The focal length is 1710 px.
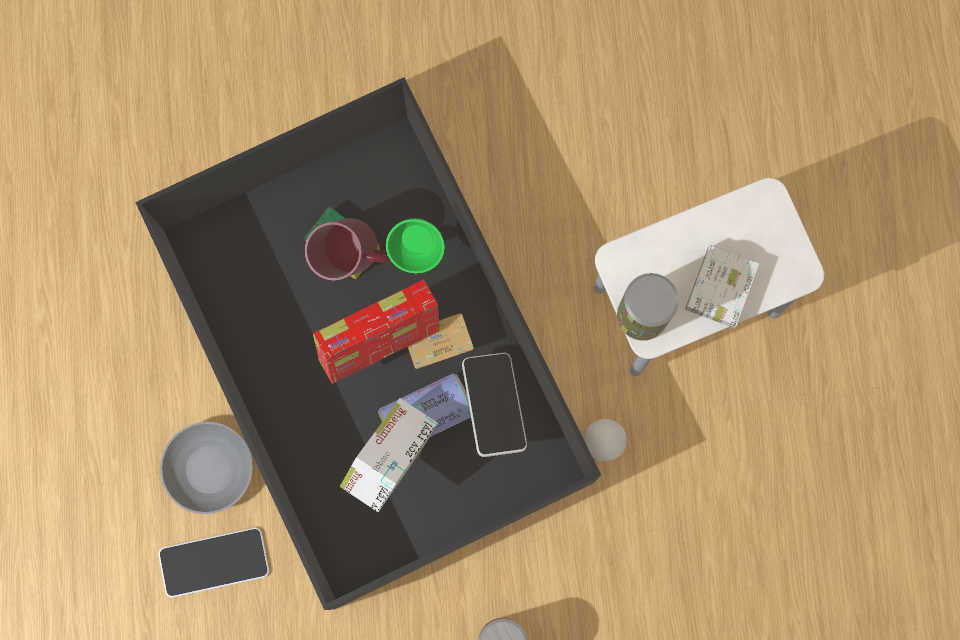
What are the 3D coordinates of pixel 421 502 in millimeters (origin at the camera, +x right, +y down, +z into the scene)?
(-82, 256, 2403)

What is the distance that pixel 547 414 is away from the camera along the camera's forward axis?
2423mm

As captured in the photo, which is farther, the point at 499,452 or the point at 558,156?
the point at 558,156

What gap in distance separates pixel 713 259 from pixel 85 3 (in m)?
1.019

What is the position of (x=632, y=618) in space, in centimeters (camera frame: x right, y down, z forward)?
(21.2, 41.4, 238.1)

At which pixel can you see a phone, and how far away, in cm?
[494,404], 235.7 cm

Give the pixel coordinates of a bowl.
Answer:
(415, 245)

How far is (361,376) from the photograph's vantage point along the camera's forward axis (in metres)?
2.432

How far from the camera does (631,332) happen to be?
2154 millimetres

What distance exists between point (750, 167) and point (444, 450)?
0.603 m

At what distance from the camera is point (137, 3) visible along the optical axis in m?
2.523

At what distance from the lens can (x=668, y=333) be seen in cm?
219.3

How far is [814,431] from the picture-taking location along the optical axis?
242.2 cm

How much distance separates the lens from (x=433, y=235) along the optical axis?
92.23 inches

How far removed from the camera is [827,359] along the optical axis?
243.9 centimetres

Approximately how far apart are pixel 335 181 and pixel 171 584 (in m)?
0.616

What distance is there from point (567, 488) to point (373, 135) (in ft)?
2.001
